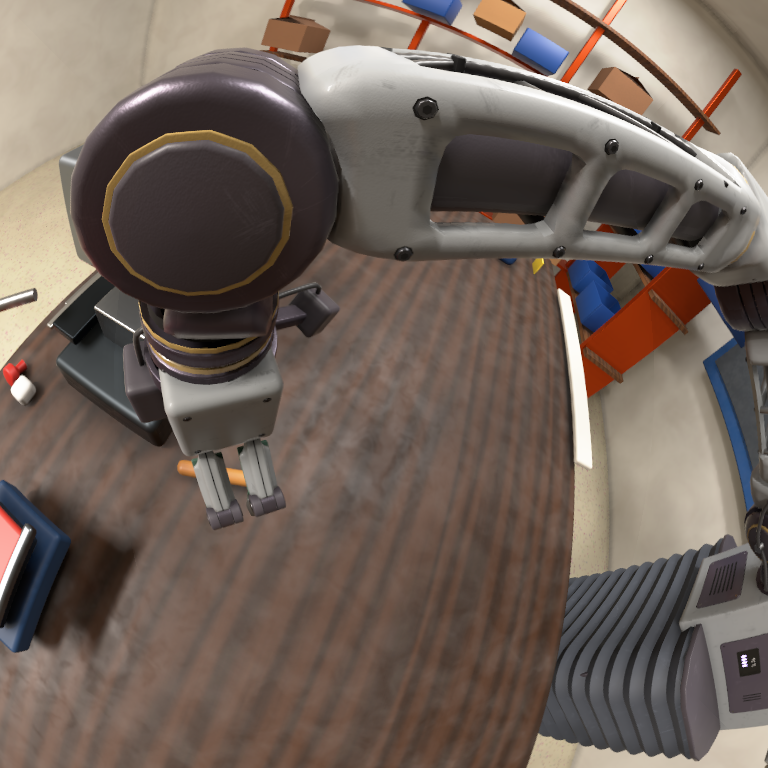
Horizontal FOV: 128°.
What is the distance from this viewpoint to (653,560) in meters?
1.27

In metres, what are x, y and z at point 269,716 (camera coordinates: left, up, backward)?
(0.123, -0.357, -0.231)

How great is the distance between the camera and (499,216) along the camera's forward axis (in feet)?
5.92

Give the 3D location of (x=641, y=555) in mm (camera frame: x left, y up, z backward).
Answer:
(-1424, -948, -1359)

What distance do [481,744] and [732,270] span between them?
585mm

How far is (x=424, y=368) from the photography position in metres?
0.57

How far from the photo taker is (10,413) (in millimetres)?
261

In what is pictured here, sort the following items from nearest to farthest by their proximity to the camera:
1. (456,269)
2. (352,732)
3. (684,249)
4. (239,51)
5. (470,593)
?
(239,51)
(684,249)
(352,732)
(470,593)
(456,269)

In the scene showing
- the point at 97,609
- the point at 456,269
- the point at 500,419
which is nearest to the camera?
the point at 97,609

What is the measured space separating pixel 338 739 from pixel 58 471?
1.477 ft

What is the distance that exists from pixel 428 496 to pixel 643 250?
402mm

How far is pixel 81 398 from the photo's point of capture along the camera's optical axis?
0.32 metres

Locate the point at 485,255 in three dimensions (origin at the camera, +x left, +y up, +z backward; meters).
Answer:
(-0.034, 0.043, -0.106)

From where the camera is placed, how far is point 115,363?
31.3 centimetres

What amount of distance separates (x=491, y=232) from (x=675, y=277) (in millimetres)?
1777

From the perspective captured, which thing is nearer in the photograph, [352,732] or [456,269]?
[352,732]

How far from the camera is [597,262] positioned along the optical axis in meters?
2.08

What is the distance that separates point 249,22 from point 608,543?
4.53 m

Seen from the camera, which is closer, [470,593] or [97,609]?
[97,609]

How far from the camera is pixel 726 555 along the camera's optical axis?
337 millimetres

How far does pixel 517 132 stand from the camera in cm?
6.6

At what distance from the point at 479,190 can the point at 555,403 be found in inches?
26.48

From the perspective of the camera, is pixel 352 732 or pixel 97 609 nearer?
pixel 97 609
